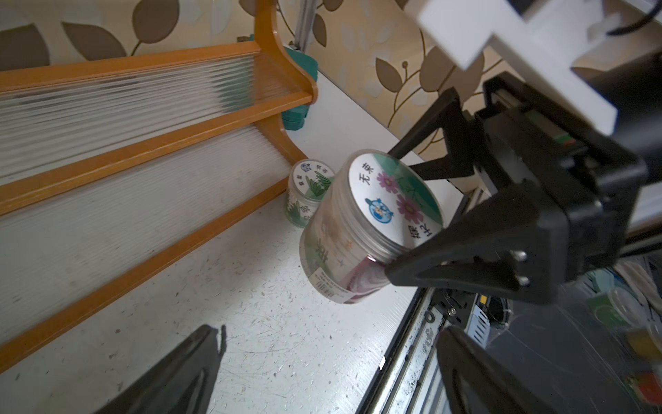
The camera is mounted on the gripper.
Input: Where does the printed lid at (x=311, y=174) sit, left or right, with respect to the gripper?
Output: left
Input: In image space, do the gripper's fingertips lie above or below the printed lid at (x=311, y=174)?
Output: below
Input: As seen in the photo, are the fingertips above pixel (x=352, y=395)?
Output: yes
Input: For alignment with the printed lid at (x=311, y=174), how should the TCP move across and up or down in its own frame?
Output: left: 31 mm; down: 39 mm
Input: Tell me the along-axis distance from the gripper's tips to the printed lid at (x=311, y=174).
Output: 297 mm
